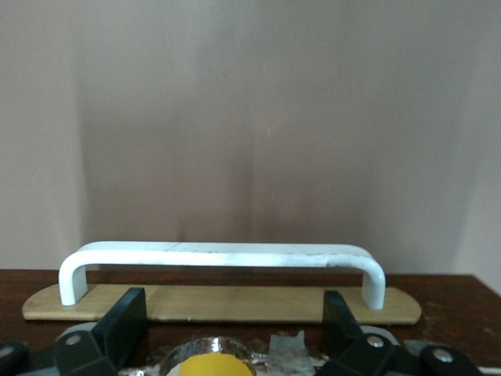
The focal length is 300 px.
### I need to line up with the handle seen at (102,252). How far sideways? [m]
left 0.078

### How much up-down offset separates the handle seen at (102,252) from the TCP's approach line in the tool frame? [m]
up 0.025

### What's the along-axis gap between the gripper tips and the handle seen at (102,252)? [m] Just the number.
0.015

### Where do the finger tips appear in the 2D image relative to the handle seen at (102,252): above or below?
below

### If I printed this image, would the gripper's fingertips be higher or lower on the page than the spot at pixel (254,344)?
higher

